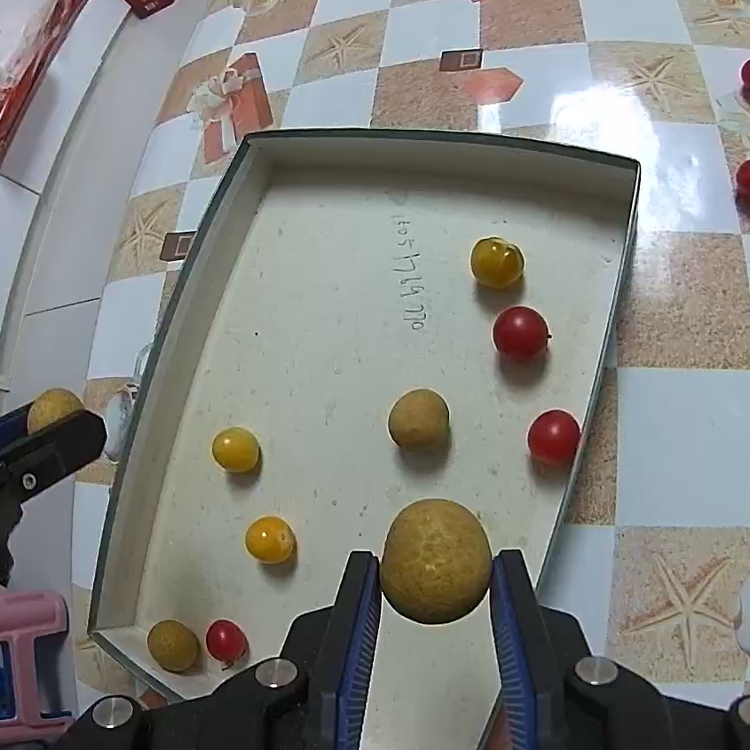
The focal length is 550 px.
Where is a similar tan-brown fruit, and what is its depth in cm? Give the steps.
Position in the image: (438, 548)
Edge pixels: (435, 499), (435, 623)
Size in the image = 623 - 499 = 124 px
True size ≈ 2.7 cm
Distance = focal length · true size / size in the image = 550 · 2.7 / 124 = 12.0 cm
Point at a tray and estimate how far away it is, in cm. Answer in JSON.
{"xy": [324, 292], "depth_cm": 26.3}
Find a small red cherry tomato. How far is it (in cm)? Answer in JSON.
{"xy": [225, 641], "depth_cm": 23.6}
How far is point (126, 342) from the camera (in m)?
0.299
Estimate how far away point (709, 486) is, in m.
0.204
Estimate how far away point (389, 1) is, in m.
0.296
